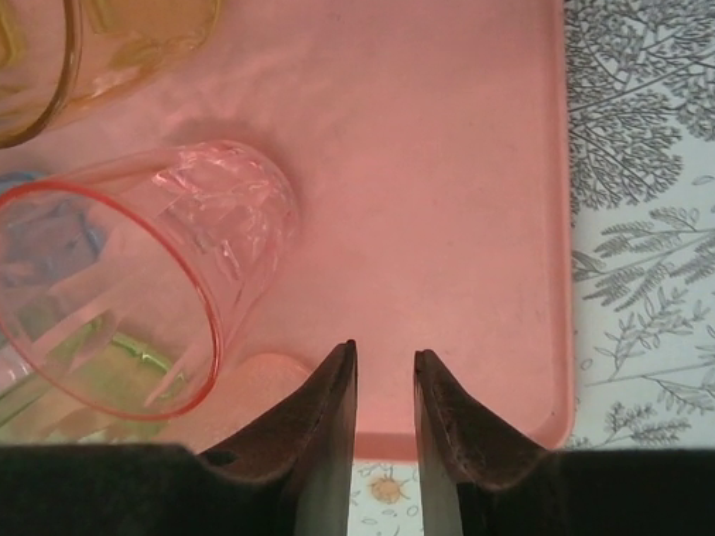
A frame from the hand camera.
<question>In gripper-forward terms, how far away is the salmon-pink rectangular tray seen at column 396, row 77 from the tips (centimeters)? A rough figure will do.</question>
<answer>~11 cm</answer>
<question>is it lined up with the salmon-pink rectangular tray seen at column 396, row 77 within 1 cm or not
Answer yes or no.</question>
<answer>no</answer>
